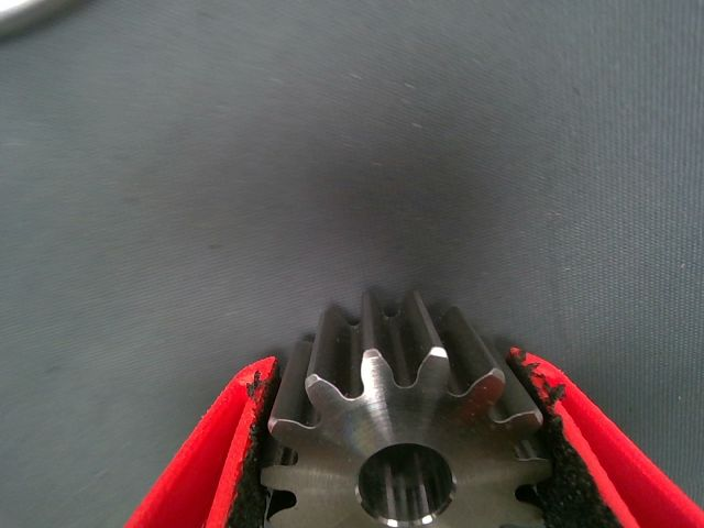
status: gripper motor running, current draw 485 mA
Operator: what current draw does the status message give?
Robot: 485 mA
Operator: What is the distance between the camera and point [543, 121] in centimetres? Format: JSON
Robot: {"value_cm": 9.0}
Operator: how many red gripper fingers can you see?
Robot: two
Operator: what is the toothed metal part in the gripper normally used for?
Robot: it's a gear, used to pass rotation and torque between parts of a machine.
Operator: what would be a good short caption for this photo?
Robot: a metal gear held between two red gripper fingers over a dark grey surface.
